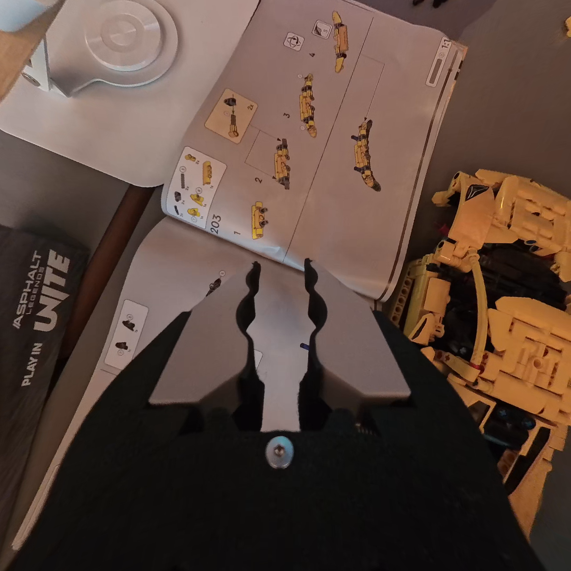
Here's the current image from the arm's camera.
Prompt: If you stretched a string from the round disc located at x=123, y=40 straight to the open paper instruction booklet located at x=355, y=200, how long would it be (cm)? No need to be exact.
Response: Around 23 cm.

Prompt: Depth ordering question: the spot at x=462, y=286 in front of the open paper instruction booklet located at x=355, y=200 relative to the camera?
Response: Yep.

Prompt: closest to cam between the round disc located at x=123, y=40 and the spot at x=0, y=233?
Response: The spot at x=0, y=233.

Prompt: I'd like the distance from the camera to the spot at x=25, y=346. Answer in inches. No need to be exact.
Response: Around 6 in.

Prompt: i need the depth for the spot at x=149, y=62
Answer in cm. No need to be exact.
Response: Around 20 cm.

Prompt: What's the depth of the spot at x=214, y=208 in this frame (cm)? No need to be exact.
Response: Around 18 cm.

